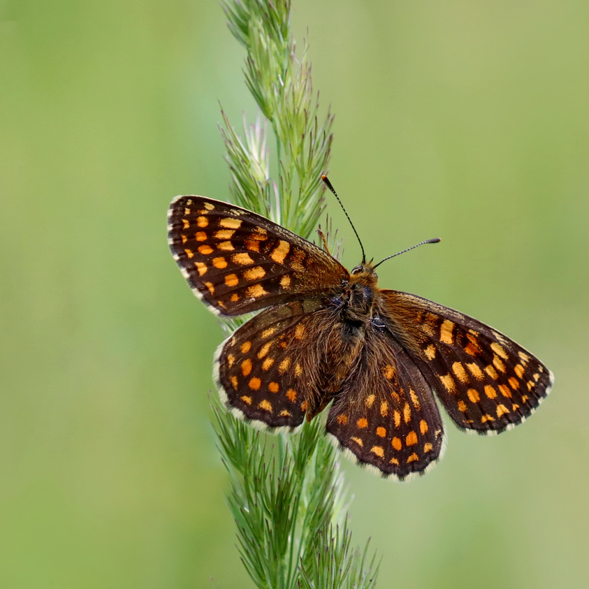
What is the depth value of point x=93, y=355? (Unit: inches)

Point x=93, y=355 sits about 3.8 inches away.

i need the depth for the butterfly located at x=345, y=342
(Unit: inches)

Its depth is about 3.0 inches.

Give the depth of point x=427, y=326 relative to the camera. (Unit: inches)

3.1 inches, roughly.

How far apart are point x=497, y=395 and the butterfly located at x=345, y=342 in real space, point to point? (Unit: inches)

About 0.6 inches.

